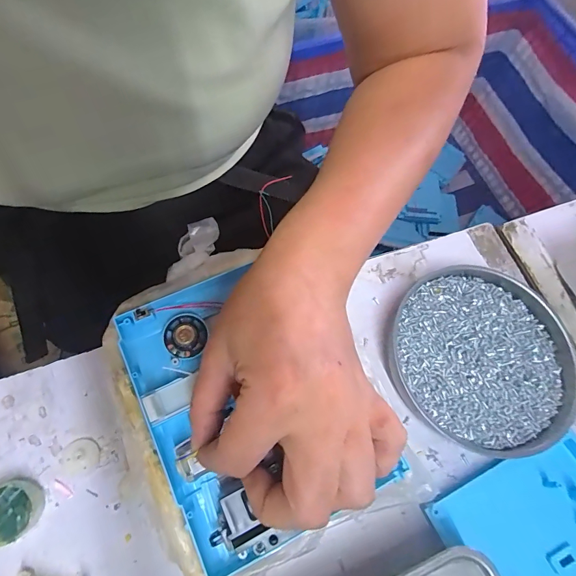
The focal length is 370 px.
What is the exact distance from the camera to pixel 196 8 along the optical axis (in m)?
0.173

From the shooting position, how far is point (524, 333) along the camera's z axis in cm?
30.5

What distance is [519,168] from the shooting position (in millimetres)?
1090

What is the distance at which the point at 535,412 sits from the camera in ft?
0.928

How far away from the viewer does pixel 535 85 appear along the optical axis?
0.981 metres

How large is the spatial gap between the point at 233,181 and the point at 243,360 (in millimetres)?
254

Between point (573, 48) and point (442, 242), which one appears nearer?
point (442, 242)

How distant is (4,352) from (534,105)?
4.634 feet

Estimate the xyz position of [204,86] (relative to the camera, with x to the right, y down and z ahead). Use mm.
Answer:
(-48, -114, 204)

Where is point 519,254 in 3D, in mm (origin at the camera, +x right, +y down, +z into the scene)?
(200, -30, 341)

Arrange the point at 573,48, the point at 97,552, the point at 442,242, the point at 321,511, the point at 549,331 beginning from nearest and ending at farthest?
the point at 321,511 → the point at 97,552 → the point at 549,331 → the point at 442,242 → the point at 573,48

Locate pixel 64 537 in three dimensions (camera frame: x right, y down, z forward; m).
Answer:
(-0.143, 0.159, 0.221)

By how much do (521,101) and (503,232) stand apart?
3.007 ft

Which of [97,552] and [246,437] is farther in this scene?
[97,552]

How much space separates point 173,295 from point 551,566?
11.94 inches

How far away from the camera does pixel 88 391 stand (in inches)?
9.82

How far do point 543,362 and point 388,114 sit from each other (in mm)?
218

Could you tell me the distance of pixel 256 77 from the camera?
218 millimetres

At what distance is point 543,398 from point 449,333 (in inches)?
3.00

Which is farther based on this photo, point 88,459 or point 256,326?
point 88,459

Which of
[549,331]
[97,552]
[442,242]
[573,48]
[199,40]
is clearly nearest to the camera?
[199,40]

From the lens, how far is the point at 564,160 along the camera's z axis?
3.185 feet

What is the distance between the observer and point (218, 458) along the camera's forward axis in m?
0.168
